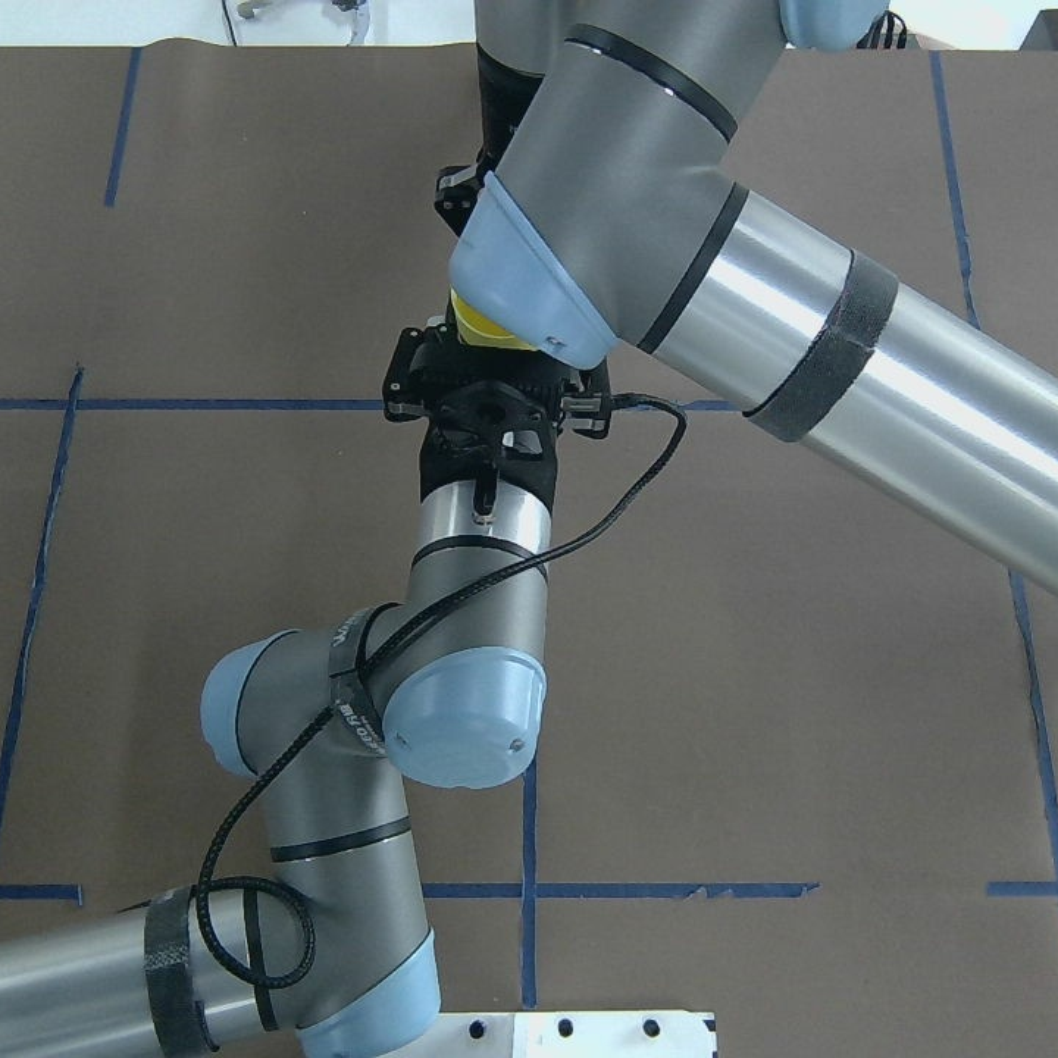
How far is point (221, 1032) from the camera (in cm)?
50.7
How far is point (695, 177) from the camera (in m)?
0.385
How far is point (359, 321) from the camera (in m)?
0.930
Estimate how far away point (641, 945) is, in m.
0.743
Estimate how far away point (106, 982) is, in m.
0.494
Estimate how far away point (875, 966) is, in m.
0.741
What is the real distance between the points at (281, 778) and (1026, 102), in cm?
95.6
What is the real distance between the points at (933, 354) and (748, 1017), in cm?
53.3
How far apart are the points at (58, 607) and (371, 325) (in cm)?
35.4
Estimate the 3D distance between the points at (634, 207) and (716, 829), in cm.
53.1
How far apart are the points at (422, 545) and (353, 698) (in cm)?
8.9
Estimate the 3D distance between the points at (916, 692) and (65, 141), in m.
0.927
